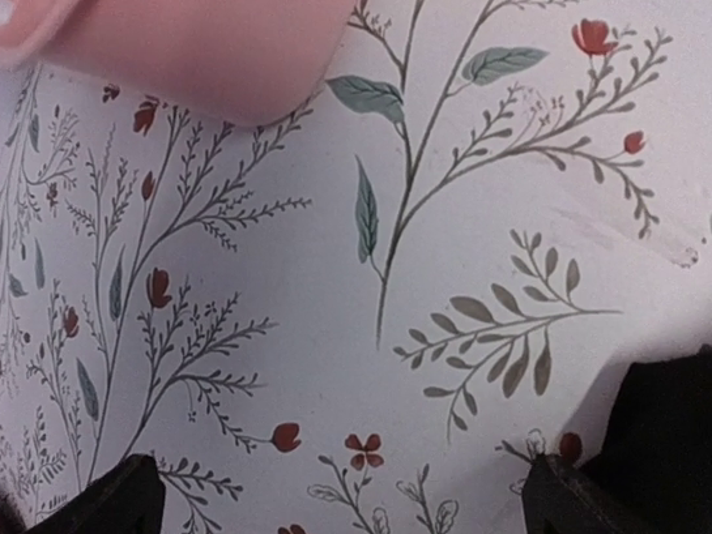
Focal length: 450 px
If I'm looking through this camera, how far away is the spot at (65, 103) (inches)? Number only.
8
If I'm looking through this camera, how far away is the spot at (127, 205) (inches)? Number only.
7
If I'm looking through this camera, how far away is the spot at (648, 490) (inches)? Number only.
3
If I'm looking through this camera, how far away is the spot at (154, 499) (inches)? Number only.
4
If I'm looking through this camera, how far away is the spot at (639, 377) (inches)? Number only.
3
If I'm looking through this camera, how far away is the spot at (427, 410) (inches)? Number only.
4
